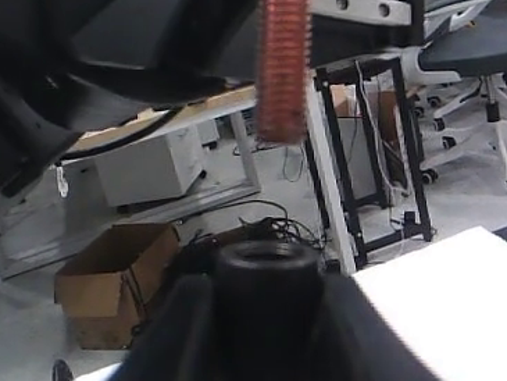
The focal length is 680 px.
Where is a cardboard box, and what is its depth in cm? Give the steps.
Location: (106, 288)
Endpoints: (78, 342), (135, 226)
Size in the image = sqrt((135 - 78)**2 + (342 - 226)**2) = 129 px
Real size ~ 41.1 cm
Distance = focal length * real size / size in the image = 680 * 41.1 / 129 = 216.7 cm
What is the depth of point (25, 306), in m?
2.541
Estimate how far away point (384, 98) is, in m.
2.652
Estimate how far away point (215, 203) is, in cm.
314.3
